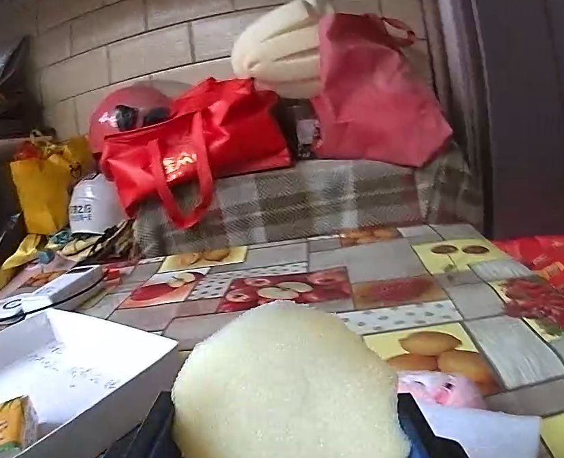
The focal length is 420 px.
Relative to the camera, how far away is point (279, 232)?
859mm

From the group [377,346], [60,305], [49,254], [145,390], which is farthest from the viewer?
[49,254]

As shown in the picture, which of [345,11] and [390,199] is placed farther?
[345,11]

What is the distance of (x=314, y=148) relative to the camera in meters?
0.95

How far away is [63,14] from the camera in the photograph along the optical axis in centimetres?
113.1

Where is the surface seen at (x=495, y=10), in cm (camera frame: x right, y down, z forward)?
(42.1, -45.9, 68.7)

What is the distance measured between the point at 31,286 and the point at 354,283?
61.7 cm

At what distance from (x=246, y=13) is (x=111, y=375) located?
1066 millimetres

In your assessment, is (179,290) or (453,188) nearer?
(179,290)

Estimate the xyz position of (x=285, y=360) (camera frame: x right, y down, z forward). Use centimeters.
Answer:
(0.1, 3.4, 10.7)

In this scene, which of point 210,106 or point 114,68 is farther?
point 114,68

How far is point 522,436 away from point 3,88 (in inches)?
57.62

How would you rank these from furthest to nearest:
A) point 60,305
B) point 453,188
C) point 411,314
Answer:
point 453,188, point 60,305, point 411,314

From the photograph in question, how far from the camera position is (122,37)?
1138 mm

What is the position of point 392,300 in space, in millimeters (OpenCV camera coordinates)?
(121, 76, 443)

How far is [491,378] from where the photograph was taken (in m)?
0.27

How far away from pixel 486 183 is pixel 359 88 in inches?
12.57

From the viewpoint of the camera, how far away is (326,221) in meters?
0.84

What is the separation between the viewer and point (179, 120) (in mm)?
858

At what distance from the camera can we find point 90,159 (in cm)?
112.2

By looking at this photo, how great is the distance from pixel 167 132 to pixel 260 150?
0.21 metres

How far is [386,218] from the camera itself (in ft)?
2.60

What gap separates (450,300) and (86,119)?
1195mm
